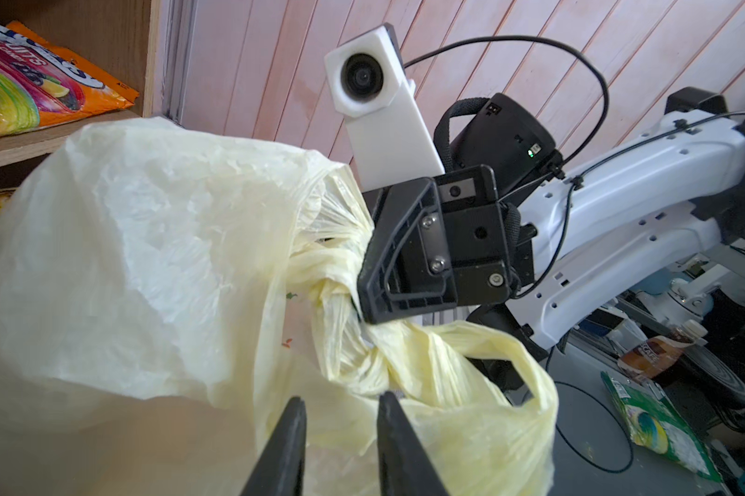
**Question:** Relative to the plastic carrier bag near 128,368, is steering to the left a move away from or toward it?
**Answer:** Toward.

**Question:** Would turning the camera to the left make the plastic carrier bag near 128,368 drift toward the edge of the frame?
**Answer:** No.

